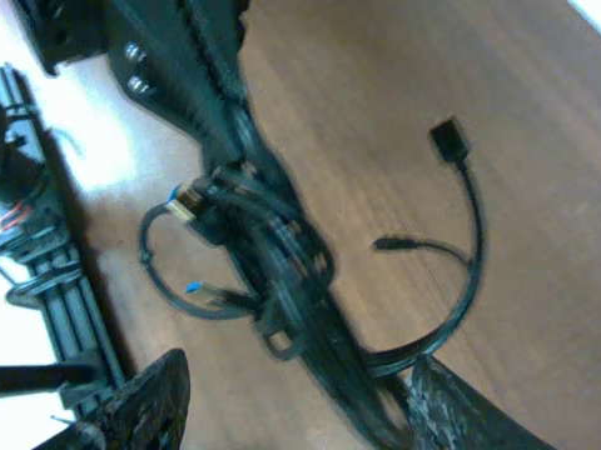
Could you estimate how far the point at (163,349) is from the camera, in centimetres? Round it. About 45 centimetres.
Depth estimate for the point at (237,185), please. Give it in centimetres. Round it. About 16 centimetres.
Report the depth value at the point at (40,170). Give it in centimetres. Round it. About 49 centimetres.
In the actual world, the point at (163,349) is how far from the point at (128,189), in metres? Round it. About 0.20 metres.
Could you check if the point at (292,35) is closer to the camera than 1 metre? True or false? True.
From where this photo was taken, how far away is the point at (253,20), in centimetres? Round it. About 59 centimetres.
